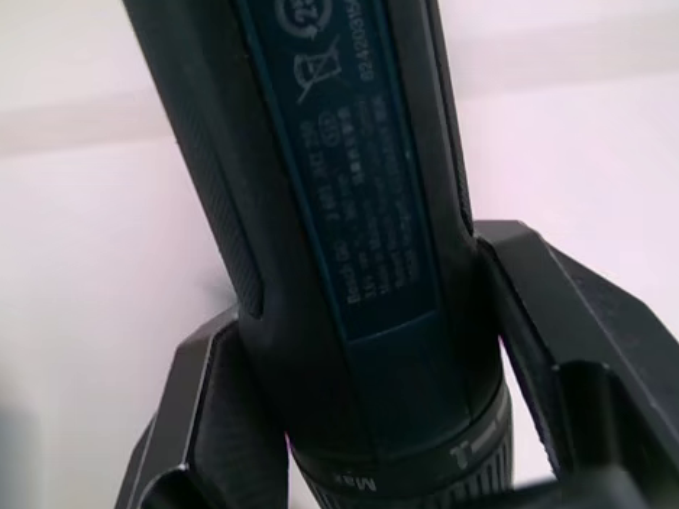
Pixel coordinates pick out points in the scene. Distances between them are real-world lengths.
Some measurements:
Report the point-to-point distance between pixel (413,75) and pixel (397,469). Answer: about 5.1 centimetres
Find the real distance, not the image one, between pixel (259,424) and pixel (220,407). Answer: about 1.0 centimetres
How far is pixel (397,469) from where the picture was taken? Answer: about 7.7 centimetres
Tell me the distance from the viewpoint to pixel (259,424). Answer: about 7.7 centimetres
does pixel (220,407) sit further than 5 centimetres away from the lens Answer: yes
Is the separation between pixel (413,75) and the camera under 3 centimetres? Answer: no
